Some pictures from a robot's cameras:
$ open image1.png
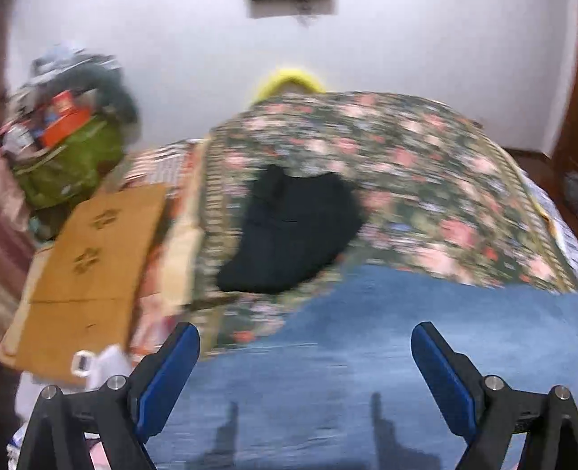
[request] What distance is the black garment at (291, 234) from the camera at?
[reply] 452 mm.
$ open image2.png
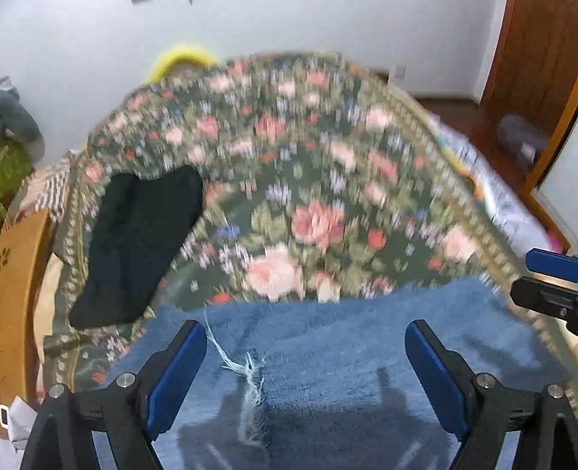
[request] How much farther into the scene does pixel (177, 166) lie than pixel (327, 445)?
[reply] 318 mm.
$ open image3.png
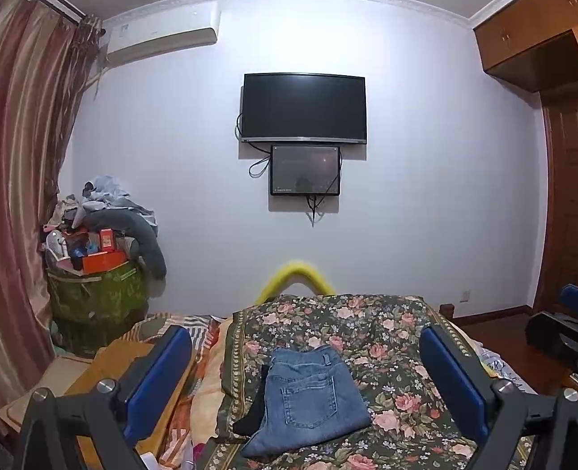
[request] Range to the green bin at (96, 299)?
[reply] 1183 mm.
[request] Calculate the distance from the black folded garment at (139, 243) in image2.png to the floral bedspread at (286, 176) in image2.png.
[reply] 236 mm.
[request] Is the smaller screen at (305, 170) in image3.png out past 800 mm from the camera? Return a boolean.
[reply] True
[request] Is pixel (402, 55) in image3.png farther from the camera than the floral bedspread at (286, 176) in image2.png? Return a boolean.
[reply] True
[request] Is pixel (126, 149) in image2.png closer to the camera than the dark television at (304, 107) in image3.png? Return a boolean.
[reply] True
